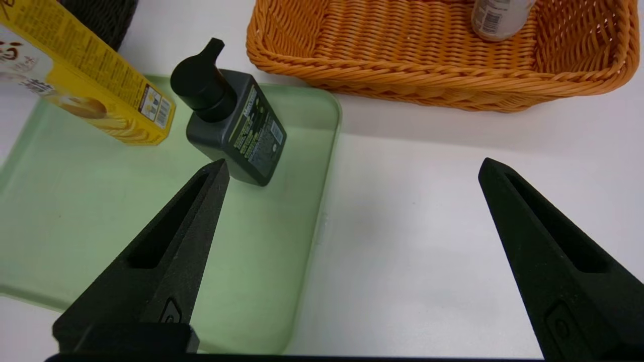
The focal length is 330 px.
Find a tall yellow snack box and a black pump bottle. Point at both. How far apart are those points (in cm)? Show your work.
Tall yellow snack box: at (85, 81), depth ≈ 26.5 cm
Black pump bottle: at (236, 131), depth ≈ 24.5 cm
Offset across the image ≈ 13.7 cm
Depth offset = 26.5 - 24.5 = 2.0 cm
Distance = √(offset across the image² + depth offset²) = √(13.7² + 2.0²) = 13.8 cm
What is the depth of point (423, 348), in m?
0.26
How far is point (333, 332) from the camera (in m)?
0.28
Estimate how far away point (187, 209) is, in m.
0.09
